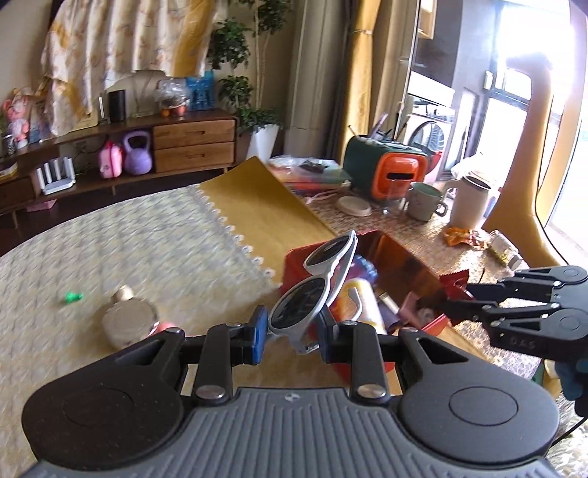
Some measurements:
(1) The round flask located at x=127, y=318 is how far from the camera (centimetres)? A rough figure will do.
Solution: Looks like 27 centimeters.
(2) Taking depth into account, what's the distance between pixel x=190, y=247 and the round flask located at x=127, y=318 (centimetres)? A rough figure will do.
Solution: Straight line: 19 centimeters.
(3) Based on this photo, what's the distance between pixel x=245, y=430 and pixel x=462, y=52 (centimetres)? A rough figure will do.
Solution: I get 274 centimeters.
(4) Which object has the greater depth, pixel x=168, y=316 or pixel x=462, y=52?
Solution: My answer is pixel x=462, y=52.
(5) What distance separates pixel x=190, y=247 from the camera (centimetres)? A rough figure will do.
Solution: It's roughly 44 centimeters from the lens.
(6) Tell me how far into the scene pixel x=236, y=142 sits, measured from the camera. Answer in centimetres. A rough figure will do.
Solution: That's 162 centimeters.
